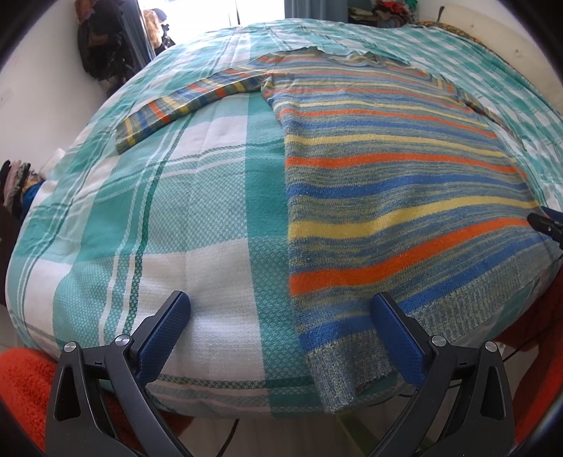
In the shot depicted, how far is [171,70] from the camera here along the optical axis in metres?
0.400

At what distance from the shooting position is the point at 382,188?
0.127 metres

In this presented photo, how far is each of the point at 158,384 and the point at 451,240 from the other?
184mm

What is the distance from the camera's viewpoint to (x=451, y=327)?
8.1 cm

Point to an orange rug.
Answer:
(24, 386)

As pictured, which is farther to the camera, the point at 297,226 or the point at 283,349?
the point at 297,226

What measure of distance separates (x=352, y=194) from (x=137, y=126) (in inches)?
12.48

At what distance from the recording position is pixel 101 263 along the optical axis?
0.124 m

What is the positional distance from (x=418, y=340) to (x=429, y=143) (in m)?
0.183

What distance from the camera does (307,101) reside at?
215mm

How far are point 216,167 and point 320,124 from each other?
0.099 meters

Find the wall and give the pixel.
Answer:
(47,82)

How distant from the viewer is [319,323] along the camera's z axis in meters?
0.088

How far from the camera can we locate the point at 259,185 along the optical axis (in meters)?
0.139

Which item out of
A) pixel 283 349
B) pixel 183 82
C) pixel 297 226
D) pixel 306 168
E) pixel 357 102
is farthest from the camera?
pixel 183 82

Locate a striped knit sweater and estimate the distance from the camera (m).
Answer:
[387, 168], 0.137 m

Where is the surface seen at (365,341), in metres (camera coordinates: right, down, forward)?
(0.041, 0.051, 0.087)

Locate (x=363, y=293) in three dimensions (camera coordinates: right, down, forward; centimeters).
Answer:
(4.2, 3.0, 10.0)

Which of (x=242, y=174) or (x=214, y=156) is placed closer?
(x=242, y=174)

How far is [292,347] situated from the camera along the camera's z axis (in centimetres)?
8.5
